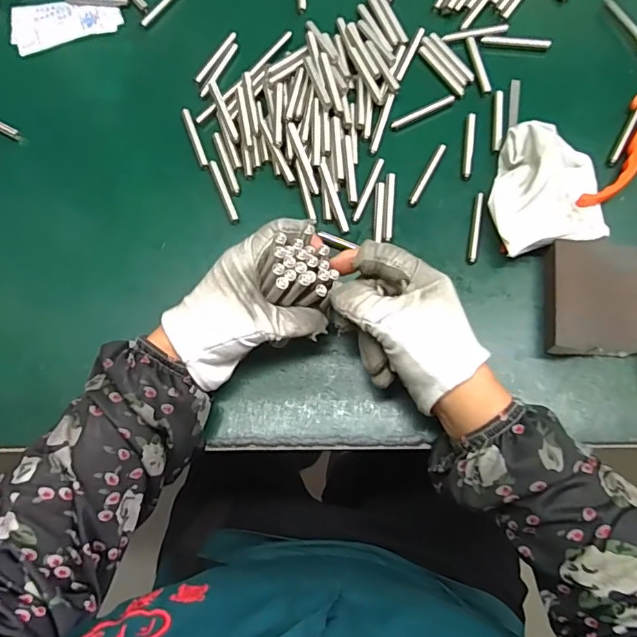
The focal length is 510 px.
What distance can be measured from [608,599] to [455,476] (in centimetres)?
10.1

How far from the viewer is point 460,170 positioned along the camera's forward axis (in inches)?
16.40

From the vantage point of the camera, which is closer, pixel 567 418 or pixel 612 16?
pixel 567 418

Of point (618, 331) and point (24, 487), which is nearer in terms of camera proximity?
point (24, 487)

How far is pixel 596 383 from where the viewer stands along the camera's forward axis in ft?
1.177

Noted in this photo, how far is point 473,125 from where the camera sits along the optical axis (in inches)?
16.66

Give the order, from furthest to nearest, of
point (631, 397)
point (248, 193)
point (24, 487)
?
point (248, 193)
point (631, 397)
point (24, 487)

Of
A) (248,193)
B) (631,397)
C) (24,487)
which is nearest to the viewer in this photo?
(24,487)

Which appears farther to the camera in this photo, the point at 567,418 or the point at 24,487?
the point at 567,418

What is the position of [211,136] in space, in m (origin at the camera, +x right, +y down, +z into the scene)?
(-0.088, -0.152, 0.444)

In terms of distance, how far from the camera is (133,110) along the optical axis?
1.513 feet

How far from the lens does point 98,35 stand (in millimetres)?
492

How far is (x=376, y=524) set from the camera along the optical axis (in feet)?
1.792

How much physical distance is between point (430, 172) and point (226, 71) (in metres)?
0.202

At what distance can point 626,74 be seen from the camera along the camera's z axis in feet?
1.434

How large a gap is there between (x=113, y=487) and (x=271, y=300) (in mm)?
151

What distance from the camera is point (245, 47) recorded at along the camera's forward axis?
1.538 feet

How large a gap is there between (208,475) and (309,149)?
347mm

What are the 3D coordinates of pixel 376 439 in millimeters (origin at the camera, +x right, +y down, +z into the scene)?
(42, 87, 359)

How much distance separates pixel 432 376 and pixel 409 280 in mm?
61

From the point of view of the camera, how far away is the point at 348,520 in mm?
558

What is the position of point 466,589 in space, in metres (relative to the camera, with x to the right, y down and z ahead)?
(0.139, 0.253, 0.460)

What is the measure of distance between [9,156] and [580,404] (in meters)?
0.504
